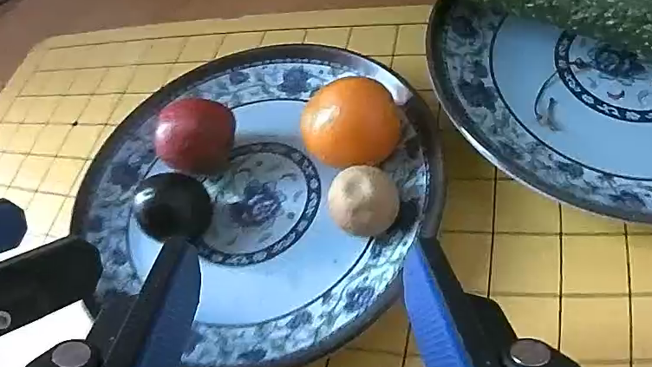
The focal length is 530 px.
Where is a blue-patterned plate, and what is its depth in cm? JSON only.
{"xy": [304, 313], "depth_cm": 16.4}
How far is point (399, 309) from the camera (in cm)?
16.2
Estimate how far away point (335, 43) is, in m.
0.262
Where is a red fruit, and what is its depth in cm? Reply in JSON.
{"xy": [196, 133], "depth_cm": 20.0}
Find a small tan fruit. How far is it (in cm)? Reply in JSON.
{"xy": [362, 198], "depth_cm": 16.6}
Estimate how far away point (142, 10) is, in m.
0.346
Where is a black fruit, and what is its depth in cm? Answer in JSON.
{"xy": [172, 206], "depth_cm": 18.4}
